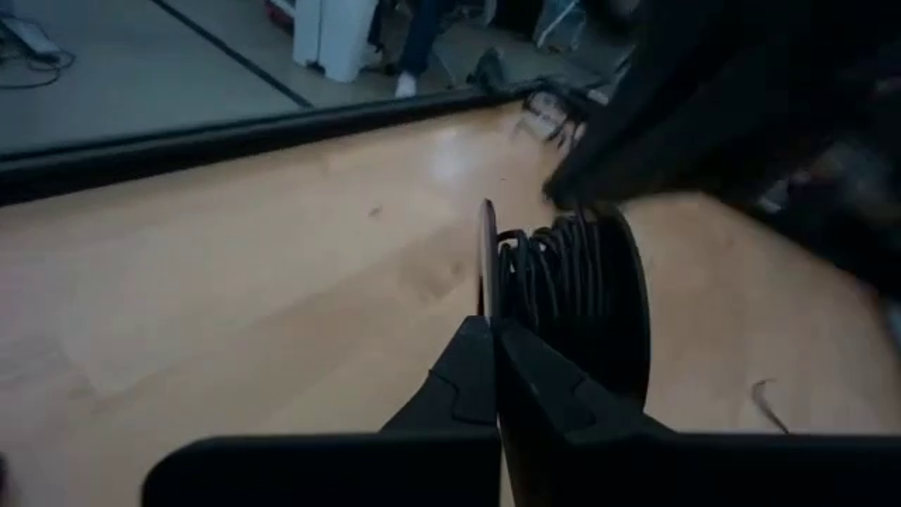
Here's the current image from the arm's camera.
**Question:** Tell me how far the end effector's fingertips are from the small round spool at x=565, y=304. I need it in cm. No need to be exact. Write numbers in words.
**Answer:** Three centimetres

